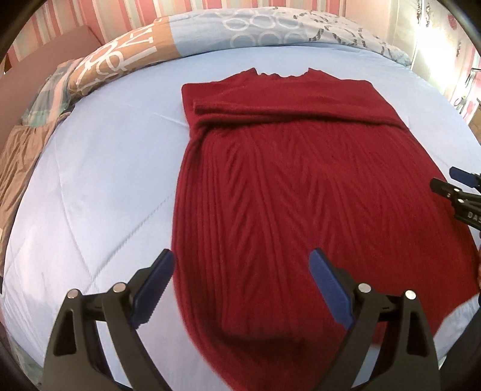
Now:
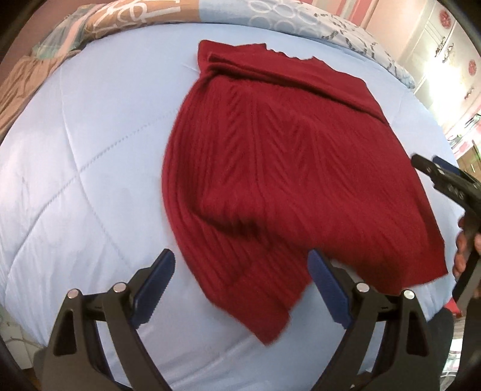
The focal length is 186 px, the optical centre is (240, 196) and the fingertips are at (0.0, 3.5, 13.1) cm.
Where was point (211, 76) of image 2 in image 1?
[202, 135]
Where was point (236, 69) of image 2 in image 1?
[228, 117]
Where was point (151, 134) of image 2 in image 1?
[153, 233]
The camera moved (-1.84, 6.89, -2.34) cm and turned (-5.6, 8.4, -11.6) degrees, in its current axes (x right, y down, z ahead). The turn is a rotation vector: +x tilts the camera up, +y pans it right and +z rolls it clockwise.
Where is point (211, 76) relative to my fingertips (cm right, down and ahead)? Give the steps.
Match in image 1: (202, 135)
Lens distortion: too large to triangulate
Depth by eye ≈ 23.6 cm
Right of the camera ≈ -4.4 cm
Down from the camera ≈ -18.3 cm
Offset = (right, down, depth) - fingertips = (-4.4, -18.3, 23.6) - (0.0, 3.5, 13.1) = (-4.4, -21.8, 10.5) cm
Would closing now pinch that exact spot? no
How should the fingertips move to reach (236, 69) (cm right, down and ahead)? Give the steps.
Match in image 1: (228, 117)
Lens distortion: too large to triangulate
Depth by eye ≈ 24.5 cm
Right of the camera ≈ -0.7 cm
Down from the camera ≈ -20.4 cm
Offset = (right, down, depth) - fingertips = (-0.7, -20.4, 24.5) - (0.0, 3.5, 13.1) = (-0.7, -23.9, 11.4) cm
Would closing now pinch that exact spot? no
